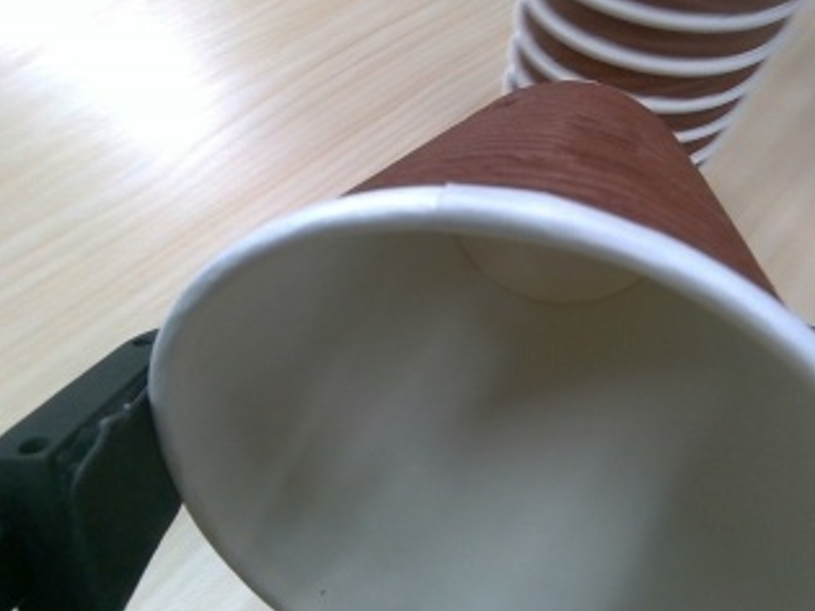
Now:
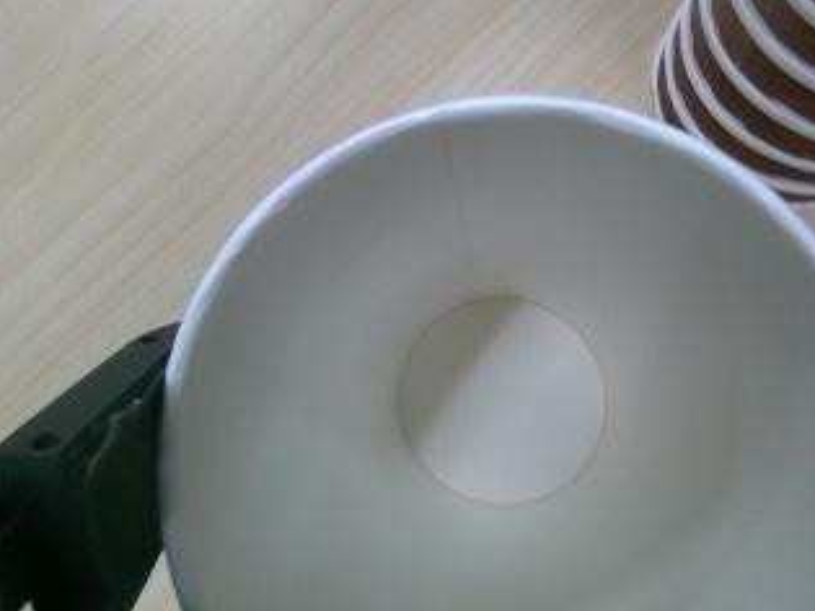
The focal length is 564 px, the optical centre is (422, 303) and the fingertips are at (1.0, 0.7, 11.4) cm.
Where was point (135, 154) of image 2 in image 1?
[76, 193]
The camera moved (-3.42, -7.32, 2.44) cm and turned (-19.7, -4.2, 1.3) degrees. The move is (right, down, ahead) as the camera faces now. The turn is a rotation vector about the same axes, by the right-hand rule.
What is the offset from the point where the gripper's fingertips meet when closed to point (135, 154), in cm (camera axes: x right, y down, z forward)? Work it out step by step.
In image 1: (76, 193)
Lens distortion: small
Corrected for the turn = (76, 193) rotated by (19.7, 4.2, -1.3) degrees = (84, -13)
Shift in y = -13 - 154 = -167 px
Pixels from centre = -13 - 303 = -316 px
Depth = (focal length * move down - pixels from centre * move ahead) / shift = (564 * (-7.32) - (-316) * 2.44) / (-167) = (-4128.48 - (-771.04)) / (-167) = -3357.44 / (-167) = 20.1 cm
Right of the camera = (x - centre x) * depth / focal length = (135 - 422) * 20.1 / 564 = -10.2 cm
Down from the camera = (y - centre y) * depth / focal length = (154 - 303) * 20.1 / 564 = -5.3 cm
Offset = (right, down, depth) - fingertips = (-10.2, -5.3, 20.1) - (1.0, 0.7, 11.4) = (-11.2, -6.0, 8.7) cm
If I closed now, would that point be between the fingertips? no
